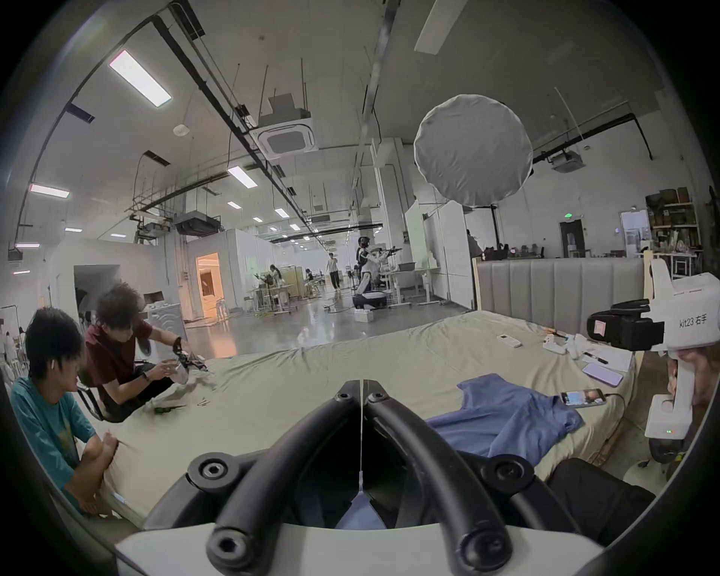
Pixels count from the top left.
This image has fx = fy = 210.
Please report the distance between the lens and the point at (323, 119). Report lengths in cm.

452 centimeters.

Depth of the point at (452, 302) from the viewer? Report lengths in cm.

395 centimeters.

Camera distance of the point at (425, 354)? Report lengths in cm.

91 centimeters.

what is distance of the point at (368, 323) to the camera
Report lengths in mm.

3515 millimeters.

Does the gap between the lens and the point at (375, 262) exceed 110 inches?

Yes.

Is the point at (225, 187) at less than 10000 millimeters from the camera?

Yes.

